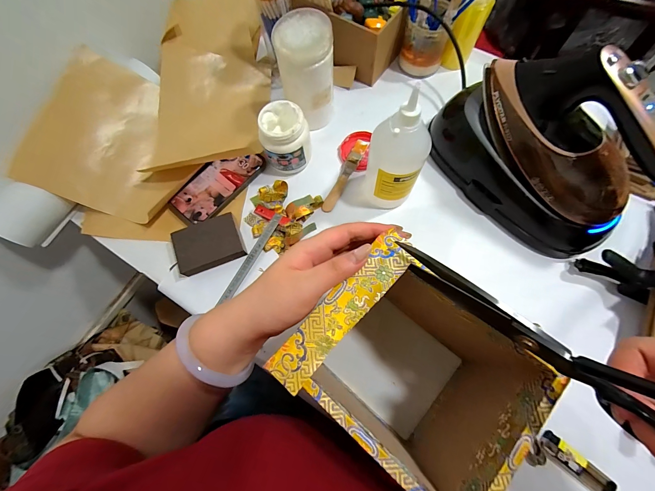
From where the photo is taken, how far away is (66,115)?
0.432 meters

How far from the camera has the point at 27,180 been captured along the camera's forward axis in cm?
40.5

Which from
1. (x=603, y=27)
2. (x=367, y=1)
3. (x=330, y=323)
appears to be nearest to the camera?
(x=330, y=323)

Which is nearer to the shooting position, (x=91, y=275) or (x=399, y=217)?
(x=399, y=217)

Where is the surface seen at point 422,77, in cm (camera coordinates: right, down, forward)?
(18.1, -32.2, 54.5)

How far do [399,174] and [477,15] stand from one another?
34.6 cm

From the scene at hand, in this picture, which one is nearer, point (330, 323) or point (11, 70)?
point (330, 323)

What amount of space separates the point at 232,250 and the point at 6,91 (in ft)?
1.041

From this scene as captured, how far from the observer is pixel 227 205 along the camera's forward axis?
466 mm

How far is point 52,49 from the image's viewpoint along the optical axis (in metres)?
0.395

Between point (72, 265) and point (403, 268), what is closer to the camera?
point (403, 268)

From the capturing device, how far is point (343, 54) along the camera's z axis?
0.505 meters

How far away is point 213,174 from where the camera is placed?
18.98 inches

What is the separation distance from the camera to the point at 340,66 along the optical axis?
20.64 inches

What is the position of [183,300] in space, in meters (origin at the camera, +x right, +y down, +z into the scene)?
(-0.222, 0.084, 0.440)

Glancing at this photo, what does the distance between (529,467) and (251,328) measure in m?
0.379

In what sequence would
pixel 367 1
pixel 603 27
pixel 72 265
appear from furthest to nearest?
pixel 603 27 > pixel 72 265 > pixel 367 1

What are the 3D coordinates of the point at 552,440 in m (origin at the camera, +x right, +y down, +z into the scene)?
(0.273, 0.236, 0.346)

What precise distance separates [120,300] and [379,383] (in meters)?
0.737

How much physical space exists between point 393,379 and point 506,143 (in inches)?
13.89

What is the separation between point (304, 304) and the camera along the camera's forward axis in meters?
0.237

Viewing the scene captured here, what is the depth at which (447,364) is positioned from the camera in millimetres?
389

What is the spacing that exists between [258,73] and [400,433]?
0.635m
